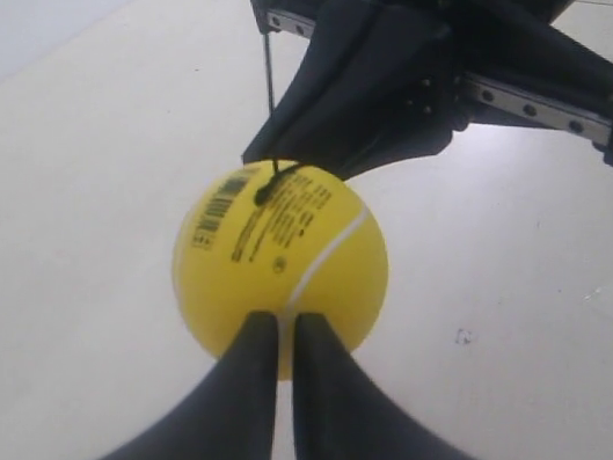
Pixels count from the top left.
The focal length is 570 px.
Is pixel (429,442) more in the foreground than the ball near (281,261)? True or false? True.
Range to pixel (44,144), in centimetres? 51.5 centimetres.
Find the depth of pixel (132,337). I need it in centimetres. 34.4 centimetres.
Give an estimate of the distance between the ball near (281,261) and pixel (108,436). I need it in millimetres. 220 millimetres.
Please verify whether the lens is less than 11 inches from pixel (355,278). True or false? True.
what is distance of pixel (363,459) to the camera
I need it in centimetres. 6.2 centimetres.
